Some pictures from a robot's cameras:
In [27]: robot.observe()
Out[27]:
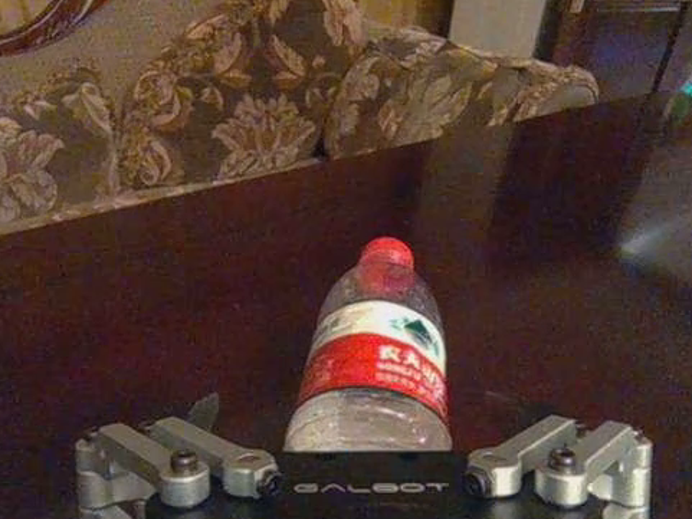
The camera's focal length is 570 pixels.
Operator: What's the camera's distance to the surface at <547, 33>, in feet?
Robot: 6.9 feet
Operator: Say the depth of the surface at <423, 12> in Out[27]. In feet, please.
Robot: 9.2 feet
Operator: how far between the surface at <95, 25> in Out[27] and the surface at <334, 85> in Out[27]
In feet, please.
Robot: 2.1 feet
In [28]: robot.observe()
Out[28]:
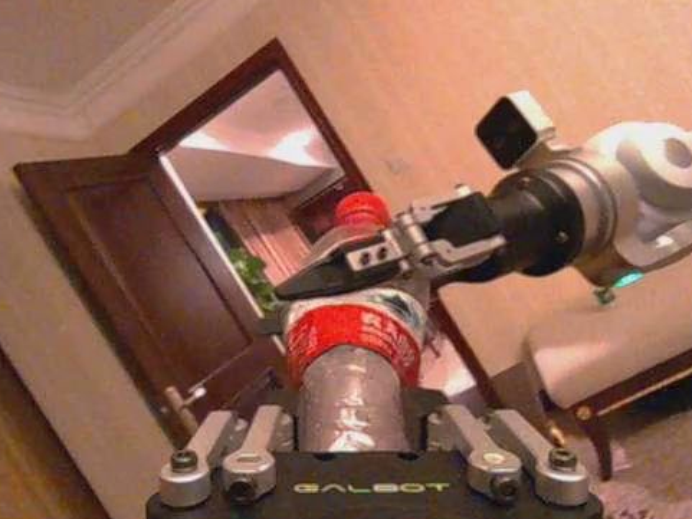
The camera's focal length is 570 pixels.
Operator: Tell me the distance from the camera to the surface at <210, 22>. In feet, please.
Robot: 8.4 feet
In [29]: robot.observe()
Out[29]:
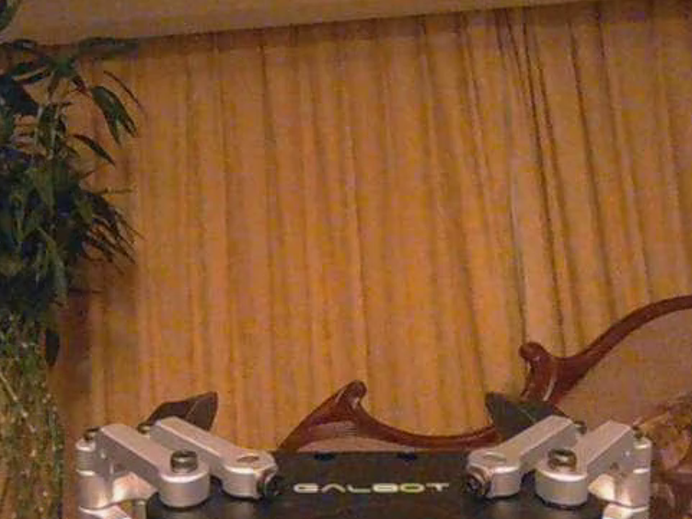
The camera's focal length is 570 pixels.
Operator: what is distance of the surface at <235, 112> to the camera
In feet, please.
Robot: 7.7 feet
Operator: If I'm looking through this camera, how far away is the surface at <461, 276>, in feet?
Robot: 7.5 feet
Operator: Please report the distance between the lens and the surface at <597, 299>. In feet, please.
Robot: 7.5 feet
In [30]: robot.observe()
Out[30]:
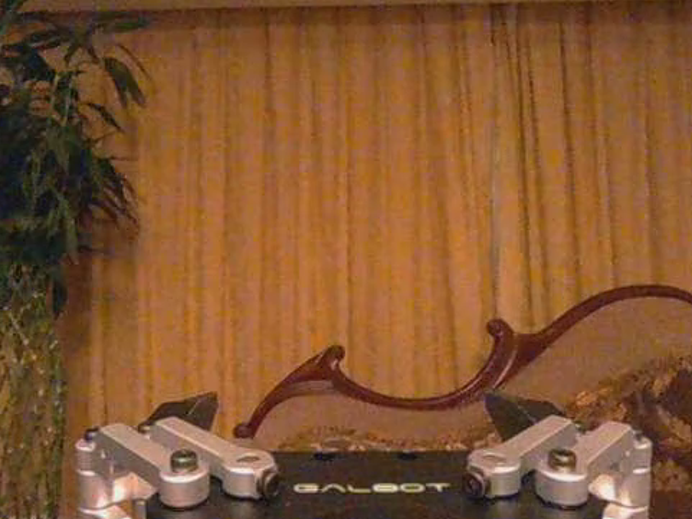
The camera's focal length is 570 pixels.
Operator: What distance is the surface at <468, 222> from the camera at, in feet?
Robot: 8.0 feet
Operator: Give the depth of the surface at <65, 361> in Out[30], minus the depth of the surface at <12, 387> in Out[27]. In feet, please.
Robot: 6.7 feet
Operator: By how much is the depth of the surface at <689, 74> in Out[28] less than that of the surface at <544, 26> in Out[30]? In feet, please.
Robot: 1.1 feet
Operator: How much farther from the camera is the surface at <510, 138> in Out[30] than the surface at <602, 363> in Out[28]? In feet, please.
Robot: 2.6 feet
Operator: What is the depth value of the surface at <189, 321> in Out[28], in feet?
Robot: 7.6 feet
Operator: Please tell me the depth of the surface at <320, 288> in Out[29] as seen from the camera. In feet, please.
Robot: 7.5 feet
